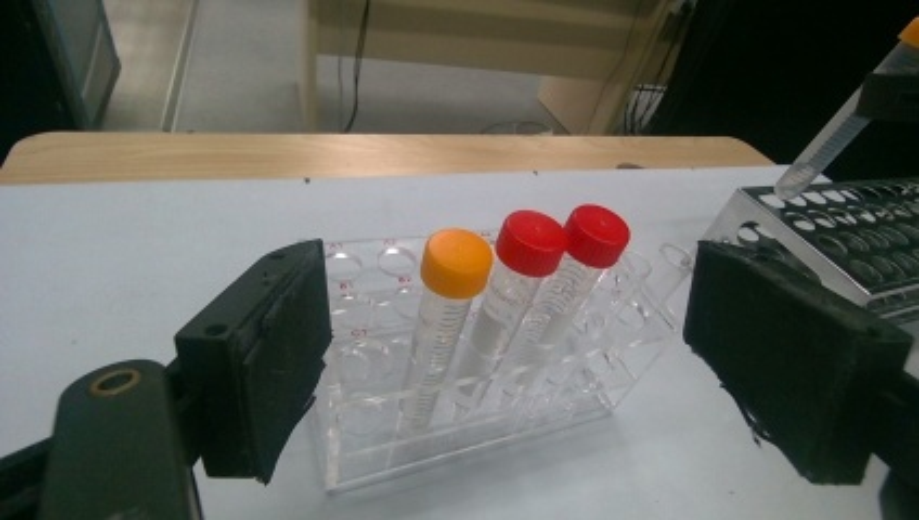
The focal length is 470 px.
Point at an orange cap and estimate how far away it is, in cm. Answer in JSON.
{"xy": [458, 250], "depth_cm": 13.9}
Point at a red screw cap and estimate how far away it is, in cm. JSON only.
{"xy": [532, 243], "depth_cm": 14.1}
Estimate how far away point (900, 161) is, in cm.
96.5
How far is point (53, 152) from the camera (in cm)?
34.6
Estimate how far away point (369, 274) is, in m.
0.196
